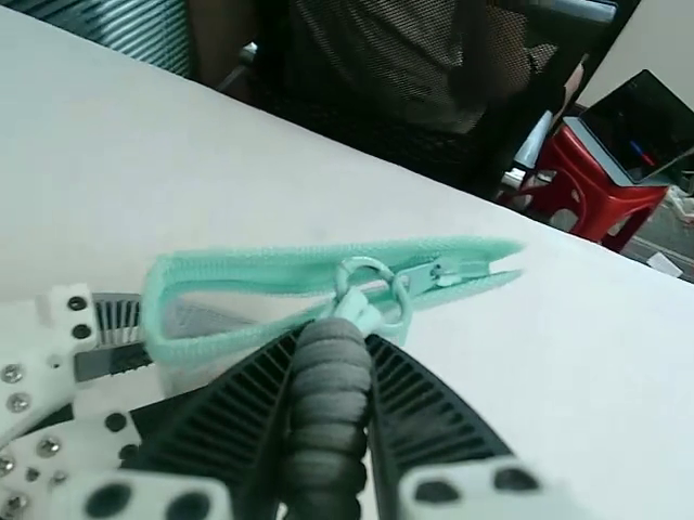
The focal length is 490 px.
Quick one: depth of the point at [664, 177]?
1301 mm
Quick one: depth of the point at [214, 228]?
442 mm
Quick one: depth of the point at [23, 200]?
407 mm
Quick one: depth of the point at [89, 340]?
159 mm
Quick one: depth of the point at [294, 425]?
103 mm
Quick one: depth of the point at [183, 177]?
471 mm
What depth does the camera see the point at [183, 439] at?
86 mm
